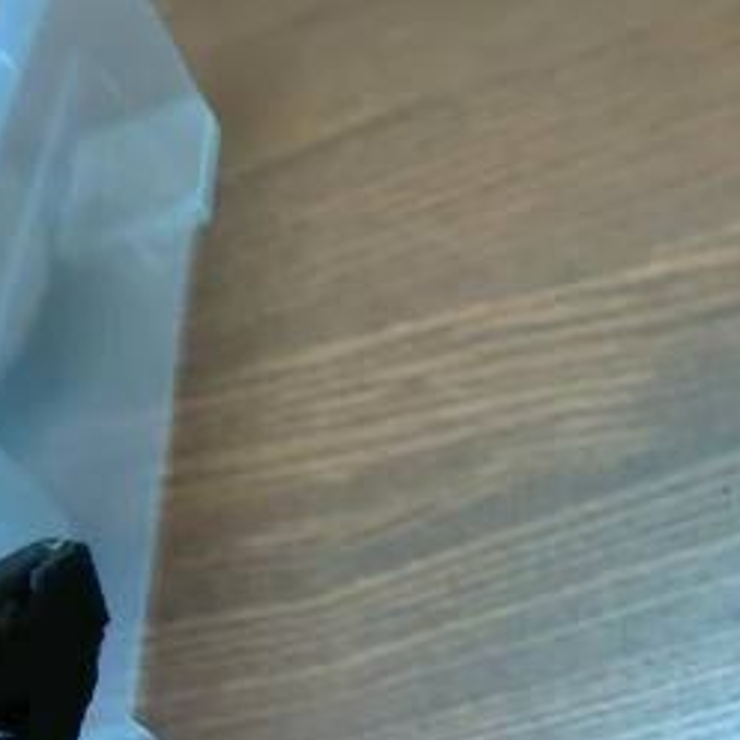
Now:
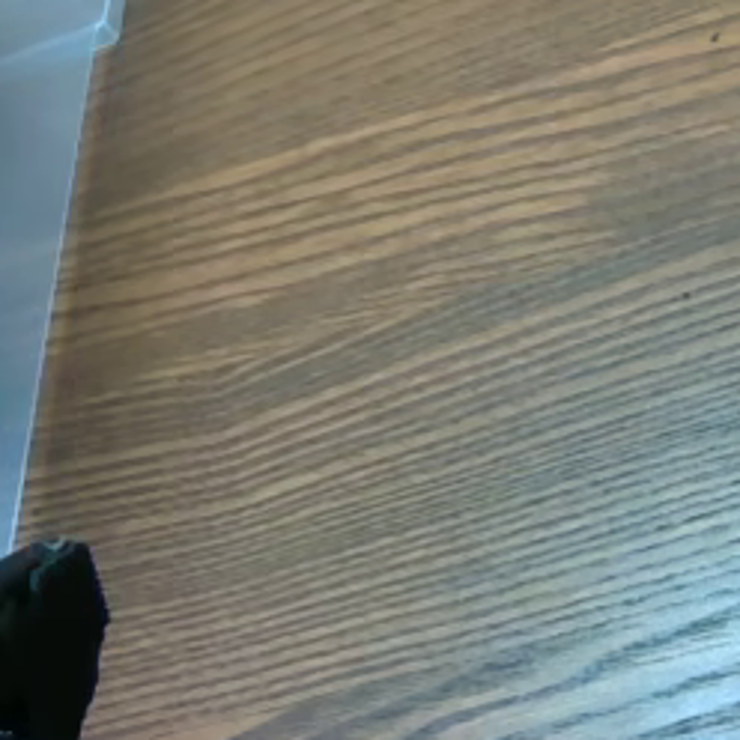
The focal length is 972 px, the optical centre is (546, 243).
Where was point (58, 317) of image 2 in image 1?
[165, 482]
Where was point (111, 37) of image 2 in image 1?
[205, 215]
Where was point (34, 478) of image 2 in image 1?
[148, 636]
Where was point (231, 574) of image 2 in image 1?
[326, 734]
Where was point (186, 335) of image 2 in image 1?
[280, 505]
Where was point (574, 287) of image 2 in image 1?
[627, 477]
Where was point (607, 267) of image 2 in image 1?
[655, 459]
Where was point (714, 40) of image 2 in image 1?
out of view
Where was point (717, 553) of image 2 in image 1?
out of view
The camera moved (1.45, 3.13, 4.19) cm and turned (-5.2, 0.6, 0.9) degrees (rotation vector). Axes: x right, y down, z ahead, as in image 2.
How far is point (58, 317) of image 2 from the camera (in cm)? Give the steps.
Same point in image 1: (165, 482)
Lens distortion: small
Without the rotation = (165, 482) rotated by (5.2, -0.6, -0.9) degrees = (163, 397)
Disparity in x = 163 - 58 = 105 px
Pixels from centre = 163 - 546 = -383 px
Depth = (focal length × move right - pixels from centre × move ahead) / disparity = (972 × 1.45 - (-383) × 4.19) / 105 = (1409.4 - (-1604.77)) / 105 = 3014.17 / 105 = 28.7 cm
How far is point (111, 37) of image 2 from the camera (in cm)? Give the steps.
Same point in image 1: (205, 215)
Lens distortion: small
Without the rotation = (205, 215) rotated by (5.2, -0.6, -0.9) degrees = (190, 131)
Disparity in y = 131 - 37 = 94 px
Pixels from centre = 131 - 243 = -112 px
Depth = (focal length × move down - pixels from centre × move ahead) / disparity = (972 × 3.13 - (-112) × 4.19) / 94 = (3042.36 - (-469.28)) / 94 = 3511.64 / 94 = 37.4 cm
